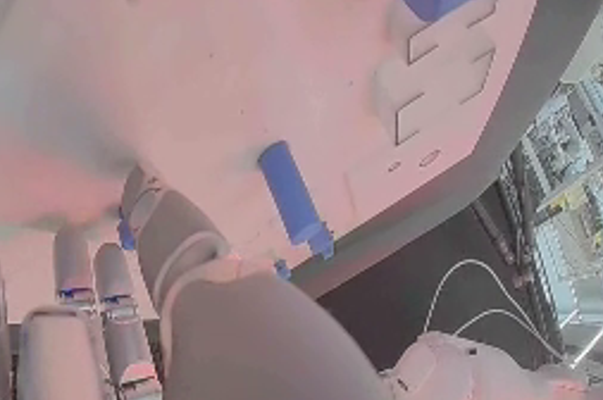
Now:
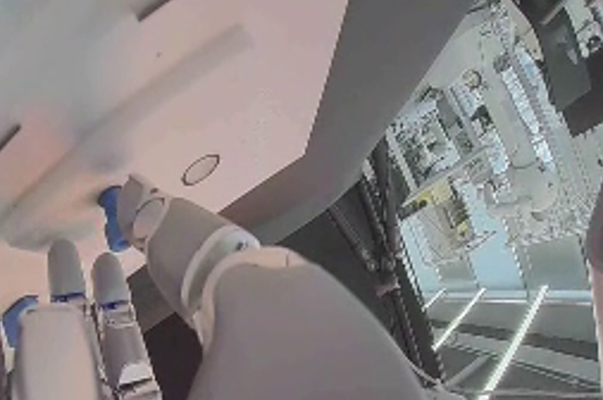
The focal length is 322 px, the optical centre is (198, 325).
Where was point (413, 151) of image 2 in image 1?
[547, 150]
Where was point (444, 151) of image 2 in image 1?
[578, 151]
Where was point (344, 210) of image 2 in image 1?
[485, 206]
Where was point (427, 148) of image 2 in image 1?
[561, 148]
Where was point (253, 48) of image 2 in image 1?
[465, 101]
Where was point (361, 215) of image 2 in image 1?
[500, 211]
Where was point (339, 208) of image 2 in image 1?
[481, 203]
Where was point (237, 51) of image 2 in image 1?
[460, 103]
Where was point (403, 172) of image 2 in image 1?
[537, 174]
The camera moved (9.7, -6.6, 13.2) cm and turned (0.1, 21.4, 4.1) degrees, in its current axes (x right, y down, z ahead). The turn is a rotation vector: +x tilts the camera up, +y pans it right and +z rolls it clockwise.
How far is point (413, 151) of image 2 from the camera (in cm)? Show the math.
Match in image 1: (547, 150)
Lens distortion: too large to triangulate
Depth by eye: about 266.4 cm
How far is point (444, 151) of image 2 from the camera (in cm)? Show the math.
Match in image 1: (578, 151)
Lens distortion: too large to triangulate
Depth by eye: about 253.8 cm
